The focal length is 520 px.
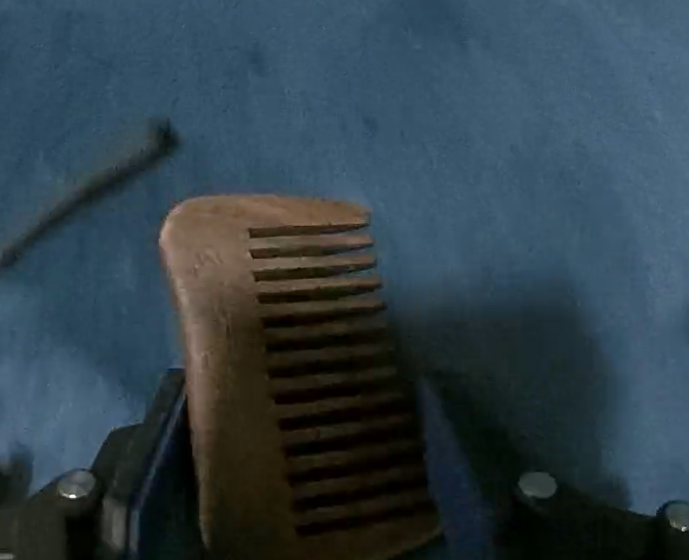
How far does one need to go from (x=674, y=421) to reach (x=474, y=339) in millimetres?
68

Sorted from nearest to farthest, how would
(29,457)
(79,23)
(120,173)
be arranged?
(29,457) < (120,173) < (79,23)

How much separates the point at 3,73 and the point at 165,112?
0.095m

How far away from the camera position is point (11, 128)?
170mm

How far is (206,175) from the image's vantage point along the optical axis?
0.521 ft

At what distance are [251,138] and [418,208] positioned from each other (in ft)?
0.192

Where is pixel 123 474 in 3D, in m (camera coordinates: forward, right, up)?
(0.077, -0.037, -0.033)

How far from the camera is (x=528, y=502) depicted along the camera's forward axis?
0.072 meters

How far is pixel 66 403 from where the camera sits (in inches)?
5.52

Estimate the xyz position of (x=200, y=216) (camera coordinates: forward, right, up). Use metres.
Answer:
(0.125, -0.036, 0.016)

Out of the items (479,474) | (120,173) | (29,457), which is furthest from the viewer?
(120,173)

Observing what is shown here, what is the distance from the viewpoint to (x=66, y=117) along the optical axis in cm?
16.9

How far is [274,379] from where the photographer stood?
0.374 ft

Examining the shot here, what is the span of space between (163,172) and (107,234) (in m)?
0.028

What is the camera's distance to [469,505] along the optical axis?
0.253 feet

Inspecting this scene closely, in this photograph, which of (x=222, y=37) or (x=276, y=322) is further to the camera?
(x=222, y=37)

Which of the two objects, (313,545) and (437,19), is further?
(437,19)

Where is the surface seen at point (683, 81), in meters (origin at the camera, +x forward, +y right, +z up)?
(0.159, 0.134, 0.075)

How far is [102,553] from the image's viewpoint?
6.3cm

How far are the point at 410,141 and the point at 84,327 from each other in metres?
0.118

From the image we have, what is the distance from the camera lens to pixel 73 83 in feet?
0.571

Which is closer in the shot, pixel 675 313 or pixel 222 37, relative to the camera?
pixel 675 313

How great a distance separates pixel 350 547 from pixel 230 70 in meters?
0.155
